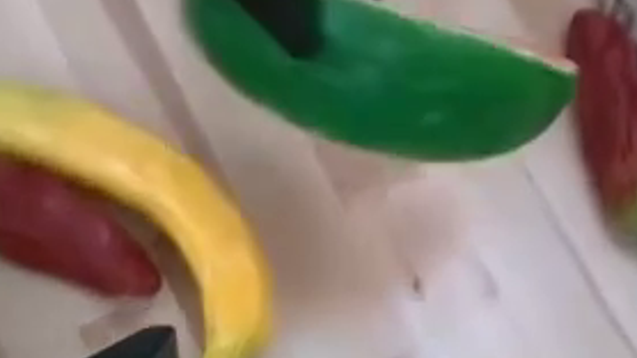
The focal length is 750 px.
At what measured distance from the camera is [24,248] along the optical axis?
31.7 centimetres

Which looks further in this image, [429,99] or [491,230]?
[491,230]

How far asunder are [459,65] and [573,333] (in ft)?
0.539

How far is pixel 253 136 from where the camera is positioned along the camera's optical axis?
36.0cm

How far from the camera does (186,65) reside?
1.223 ft

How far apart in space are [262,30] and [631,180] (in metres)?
0.200

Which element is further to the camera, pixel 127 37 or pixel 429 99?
pixel 127 37

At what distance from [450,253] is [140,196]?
5.57 inches

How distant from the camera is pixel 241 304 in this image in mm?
301

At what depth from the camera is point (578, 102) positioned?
0.372m

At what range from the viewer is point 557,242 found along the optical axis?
0.349 meters

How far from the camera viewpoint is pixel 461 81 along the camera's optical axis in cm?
23.5

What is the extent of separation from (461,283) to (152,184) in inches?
5.70

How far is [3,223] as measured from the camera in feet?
1.027

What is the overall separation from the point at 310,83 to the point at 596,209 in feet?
0.621

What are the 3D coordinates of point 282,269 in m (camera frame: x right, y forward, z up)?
(-0.015, 0.336, -0.041)

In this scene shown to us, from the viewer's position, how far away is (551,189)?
360 millimetres

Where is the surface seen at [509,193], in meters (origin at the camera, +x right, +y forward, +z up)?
(0.094, 0.358, -0.008)

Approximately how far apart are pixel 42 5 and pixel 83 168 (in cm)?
10.8

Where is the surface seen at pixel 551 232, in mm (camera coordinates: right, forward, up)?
(112, 351, -26)

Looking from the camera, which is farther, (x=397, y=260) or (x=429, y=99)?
(x=397, y=260)
